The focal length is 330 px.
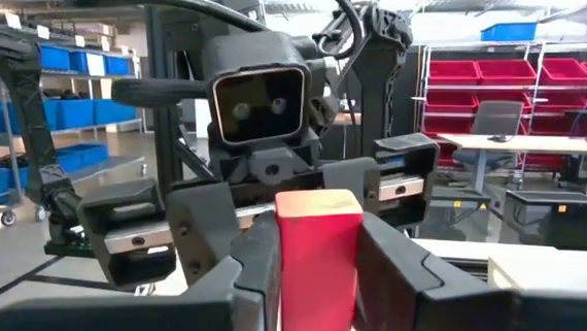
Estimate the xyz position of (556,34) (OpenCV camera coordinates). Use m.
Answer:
(3.118, -1.552, 4.032)

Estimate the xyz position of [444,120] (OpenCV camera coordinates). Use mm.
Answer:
(1895, -569, 4255)

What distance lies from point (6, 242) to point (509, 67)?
5.457 metres

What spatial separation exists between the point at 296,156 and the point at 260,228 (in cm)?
8.8

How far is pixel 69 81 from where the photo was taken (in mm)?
4123

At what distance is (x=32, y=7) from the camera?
13.400ft

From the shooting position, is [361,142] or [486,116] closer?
[361,142]

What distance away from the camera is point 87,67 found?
378.9cm

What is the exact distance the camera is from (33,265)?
234.4cm

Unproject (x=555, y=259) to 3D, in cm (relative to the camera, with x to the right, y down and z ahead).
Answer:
(39.9, 14.3, 51.3)

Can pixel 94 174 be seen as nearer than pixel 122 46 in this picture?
Yes

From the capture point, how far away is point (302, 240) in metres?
0.094

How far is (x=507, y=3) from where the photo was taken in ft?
13.535

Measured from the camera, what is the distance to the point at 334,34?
379 mm

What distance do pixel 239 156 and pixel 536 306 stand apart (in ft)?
0.493

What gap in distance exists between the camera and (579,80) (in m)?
3.782

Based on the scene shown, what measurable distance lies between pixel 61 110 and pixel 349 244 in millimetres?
4370

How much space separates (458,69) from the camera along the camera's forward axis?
4.178m

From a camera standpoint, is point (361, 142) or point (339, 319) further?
point (361, 142)

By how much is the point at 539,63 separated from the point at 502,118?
1003mm

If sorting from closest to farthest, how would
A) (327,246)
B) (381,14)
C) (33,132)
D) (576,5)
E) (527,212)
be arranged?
(327,246) → (381,14) → (33,132) → (527,212) → (576,5)

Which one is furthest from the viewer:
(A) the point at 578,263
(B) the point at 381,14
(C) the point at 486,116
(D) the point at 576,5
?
(D) the point at 576,5

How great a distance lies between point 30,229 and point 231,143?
12.342ft
